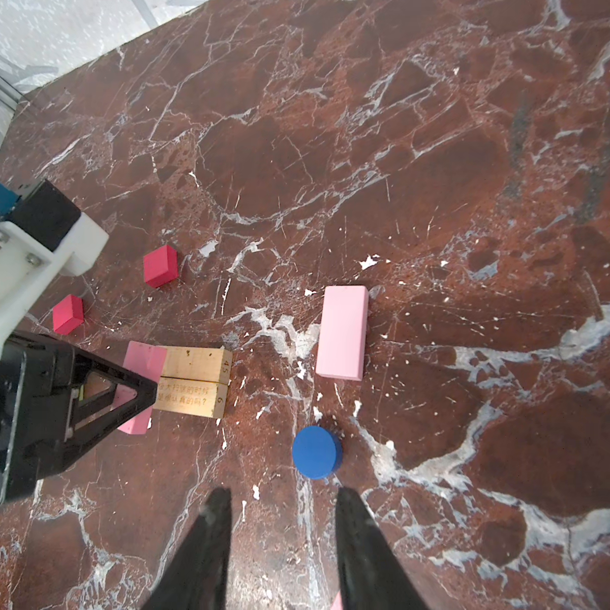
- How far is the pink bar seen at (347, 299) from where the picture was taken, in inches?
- Around 9.5 in.
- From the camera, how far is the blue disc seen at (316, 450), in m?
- About 0.219 m.
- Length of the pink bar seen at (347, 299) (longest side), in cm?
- That's around 6.1 cm.
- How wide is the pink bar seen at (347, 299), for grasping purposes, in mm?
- Just about 31 mm.
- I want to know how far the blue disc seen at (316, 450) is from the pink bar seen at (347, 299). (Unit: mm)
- Around 96 mm, point to point.
